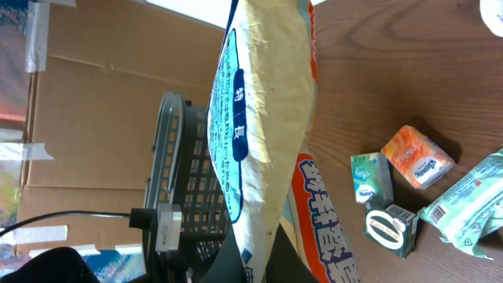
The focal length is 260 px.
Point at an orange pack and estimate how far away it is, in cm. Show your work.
Position in the image: (414, 154)
Edge pixels: (401, 173), (432, 142)
Span in pixels = sqrt((432 - 401)^2 + (173 - 142)^2) = 44 px
Real span ≈ 5.5 cm
Depth = focal length * real span / span in pixels = 260 * 5.5 / 44 = 32.5 cm
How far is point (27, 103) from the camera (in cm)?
74.1
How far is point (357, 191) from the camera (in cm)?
40.2
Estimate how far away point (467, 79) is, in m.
0.320
